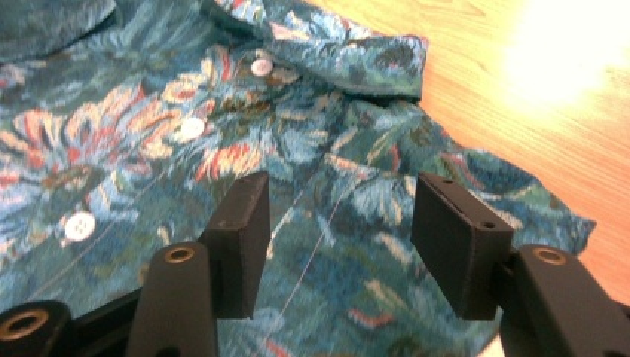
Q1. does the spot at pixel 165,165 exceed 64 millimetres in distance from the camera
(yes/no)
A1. Yes.

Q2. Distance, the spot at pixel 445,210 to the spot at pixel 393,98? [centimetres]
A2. 9.6 centimetres.

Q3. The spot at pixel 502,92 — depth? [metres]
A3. 0.181 metres.

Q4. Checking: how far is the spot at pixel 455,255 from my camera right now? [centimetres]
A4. 7.7 centimetres.

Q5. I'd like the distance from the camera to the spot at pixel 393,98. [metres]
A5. 0.164 metres.

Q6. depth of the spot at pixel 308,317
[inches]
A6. 4.6 inches.

